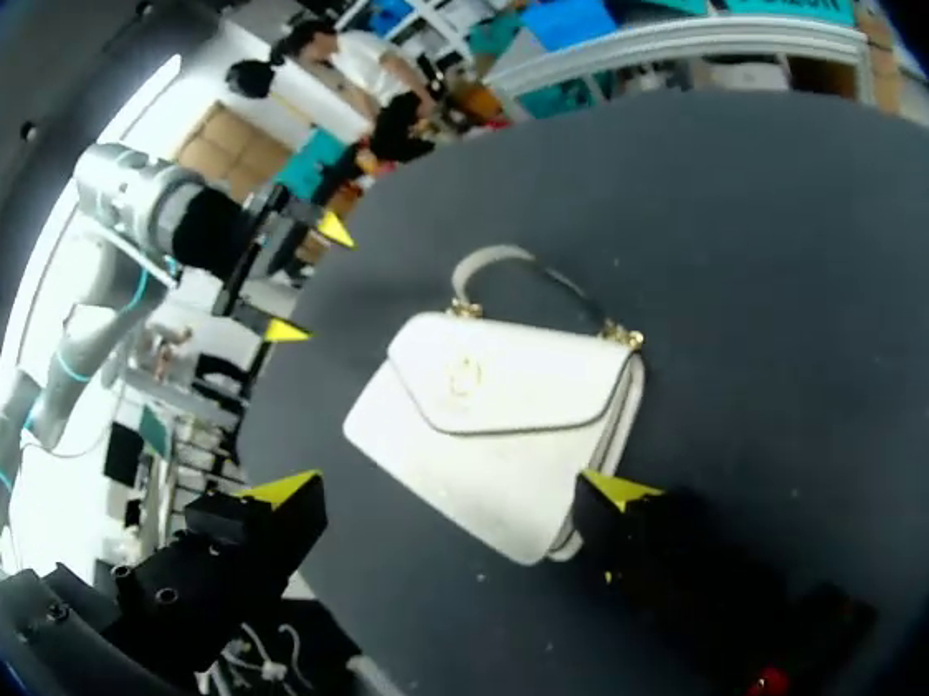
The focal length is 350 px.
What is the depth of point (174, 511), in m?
1.107
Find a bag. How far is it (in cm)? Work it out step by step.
Location: (496, 422)
Endpoints: (446, 518), (535, 325)
Apparent size = sqrt((535 - 446)^2 + (518 - 325)^2) = 213 px
Physical size ≈ 13.0 cm
Distance from the camera = focal length * physical size / apparent size = 350 * 13.0 / 213 = 21.4 cm
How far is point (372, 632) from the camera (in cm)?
22.8
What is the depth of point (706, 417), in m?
0.165
